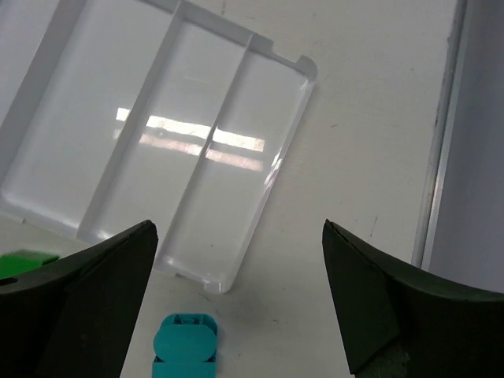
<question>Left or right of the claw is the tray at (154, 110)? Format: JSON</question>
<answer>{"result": "left"}</answer>
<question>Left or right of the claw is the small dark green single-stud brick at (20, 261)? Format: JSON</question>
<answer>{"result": "left"}</answer>
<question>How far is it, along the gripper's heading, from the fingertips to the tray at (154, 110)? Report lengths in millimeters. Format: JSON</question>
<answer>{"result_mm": 201}</answer>
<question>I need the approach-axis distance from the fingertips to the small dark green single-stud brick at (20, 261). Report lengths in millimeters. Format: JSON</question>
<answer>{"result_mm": 54}</answer>
